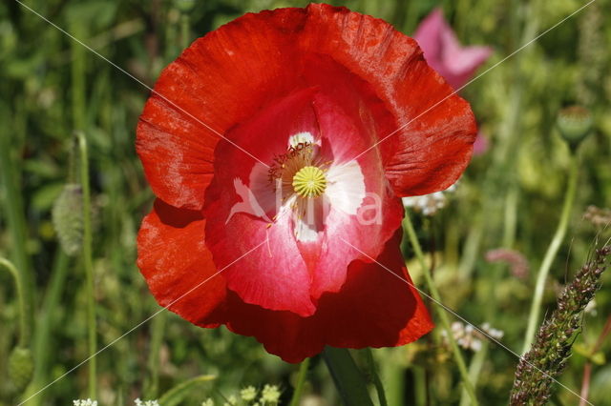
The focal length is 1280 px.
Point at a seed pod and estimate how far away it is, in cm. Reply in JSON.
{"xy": [69, 218], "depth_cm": 35.7}
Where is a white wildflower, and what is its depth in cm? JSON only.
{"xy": [473, 334], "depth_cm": 35.9}
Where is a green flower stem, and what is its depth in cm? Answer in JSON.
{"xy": [88, 261], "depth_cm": 33.7}
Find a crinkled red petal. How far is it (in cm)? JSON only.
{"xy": [271, 75], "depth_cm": 30.2}
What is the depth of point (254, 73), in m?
0.301
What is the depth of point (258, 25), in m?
0.299
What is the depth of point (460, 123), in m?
0.298
